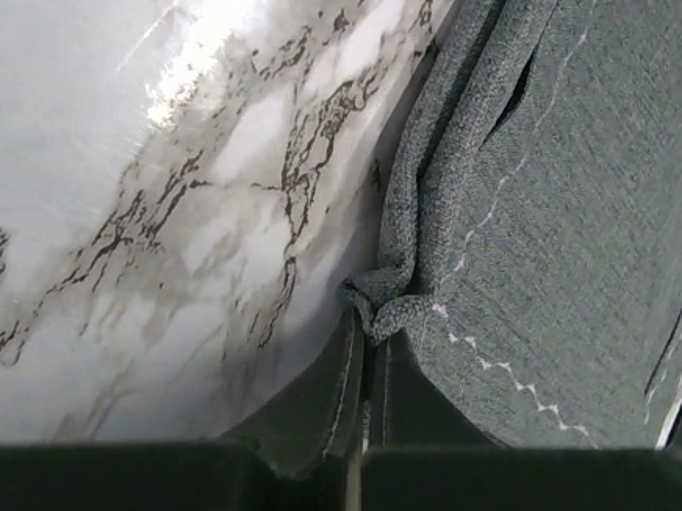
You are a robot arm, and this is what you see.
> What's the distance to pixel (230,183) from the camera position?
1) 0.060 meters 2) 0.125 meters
2
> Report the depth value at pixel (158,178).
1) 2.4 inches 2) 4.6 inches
2
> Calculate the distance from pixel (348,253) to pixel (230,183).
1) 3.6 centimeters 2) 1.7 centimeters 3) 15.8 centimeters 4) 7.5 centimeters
1
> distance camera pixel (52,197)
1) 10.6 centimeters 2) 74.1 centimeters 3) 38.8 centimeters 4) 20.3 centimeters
1
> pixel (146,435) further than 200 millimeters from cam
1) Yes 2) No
2
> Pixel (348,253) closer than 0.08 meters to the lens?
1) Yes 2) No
2
